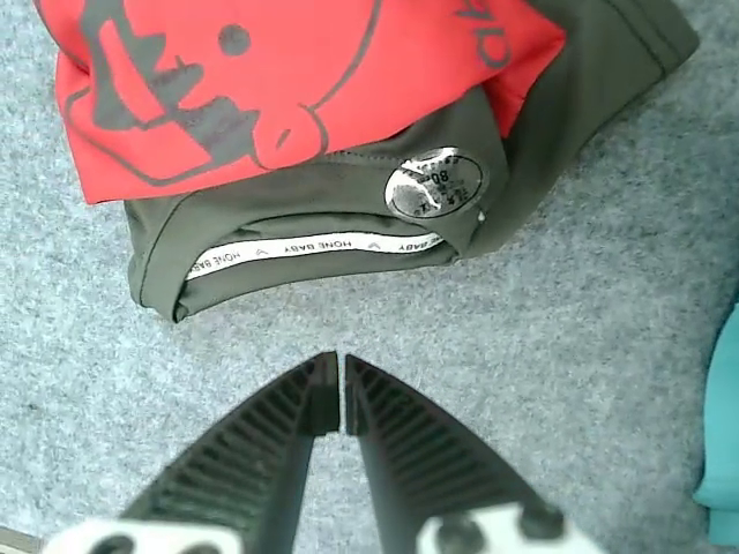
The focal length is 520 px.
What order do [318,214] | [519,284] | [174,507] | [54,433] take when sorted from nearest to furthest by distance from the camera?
[174,507] < [318,214] < [519,284] < [54,433]

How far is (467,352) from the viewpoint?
236 millimetres

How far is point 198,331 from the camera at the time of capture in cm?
24.7

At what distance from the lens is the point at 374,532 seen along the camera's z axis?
26.0 centimetres

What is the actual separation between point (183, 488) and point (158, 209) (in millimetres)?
139

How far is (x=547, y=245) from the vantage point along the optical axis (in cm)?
22.2

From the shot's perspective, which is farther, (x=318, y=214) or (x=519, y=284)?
(x=519, y=284)

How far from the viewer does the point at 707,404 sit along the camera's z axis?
230 mm

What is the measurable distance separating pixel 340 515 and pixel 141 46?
0.725ft

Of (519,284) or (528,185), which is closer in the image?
(528,185)

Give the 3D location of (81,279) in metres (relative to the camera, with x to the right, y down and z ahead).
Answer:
(-0.135, 0.001, 0.246)

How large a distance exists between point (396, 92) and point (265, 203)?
2.52 inches

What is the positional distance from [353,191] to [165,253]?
0.264 ft

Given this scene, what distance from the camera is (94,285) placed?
24.7 centimetres

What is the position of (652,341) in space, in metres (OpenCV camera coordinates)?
(0.123, 0.027, 0.226)

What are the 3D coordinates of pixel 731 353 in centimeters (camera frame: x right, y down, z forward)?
(15.7, 3.2, 22.4)

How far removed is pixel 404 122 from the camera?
161 mm

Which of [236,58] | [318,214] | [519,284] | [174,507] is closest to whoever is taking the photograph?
[174,507]

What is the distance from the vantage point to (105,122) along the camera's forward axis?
6.83 inches

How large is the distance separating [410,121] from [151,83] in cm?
8.3

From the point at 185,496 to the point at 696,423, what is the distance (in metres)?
0.232

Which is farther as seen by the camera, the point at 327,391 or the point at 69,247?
the point at 69,247

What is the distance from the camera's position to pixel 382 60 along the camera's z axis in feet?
0.501
